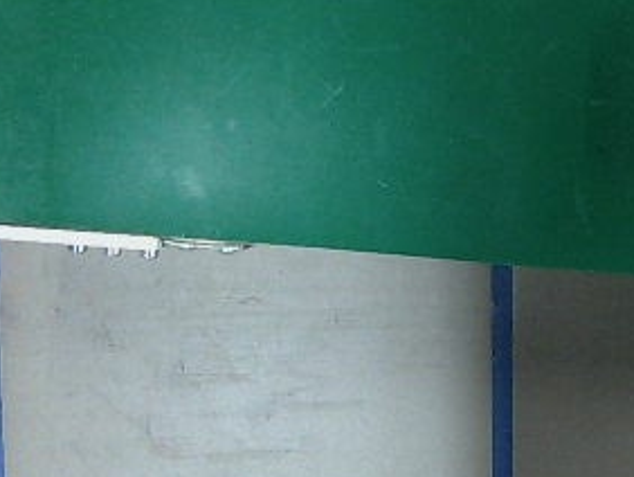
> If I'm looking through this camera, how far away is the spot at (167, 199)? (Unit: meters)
0.430
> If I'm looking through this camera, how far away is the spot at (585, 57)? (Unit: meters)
0.409
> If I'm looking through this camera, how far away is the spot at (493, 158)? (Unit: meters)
0.416
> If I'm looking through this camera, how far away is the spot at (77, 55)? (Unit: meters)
0.430
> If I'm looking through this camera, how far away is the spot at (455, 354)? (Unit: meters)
0.496
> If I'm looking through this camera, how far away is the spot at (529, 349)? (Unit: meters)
0.492
